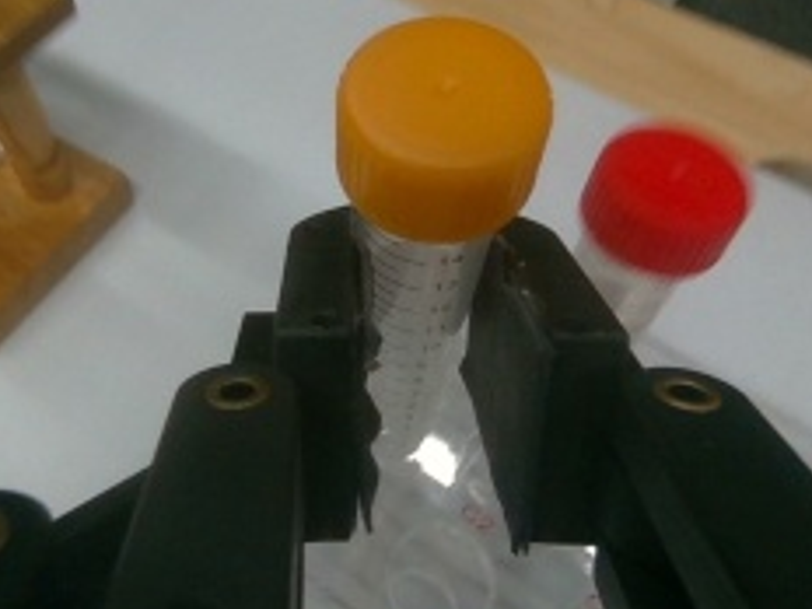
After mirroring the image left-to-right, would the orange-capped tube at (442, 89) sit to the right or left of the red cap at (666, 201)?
Right.
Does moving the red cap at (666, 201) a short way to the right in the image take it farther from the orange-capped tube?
Yes.
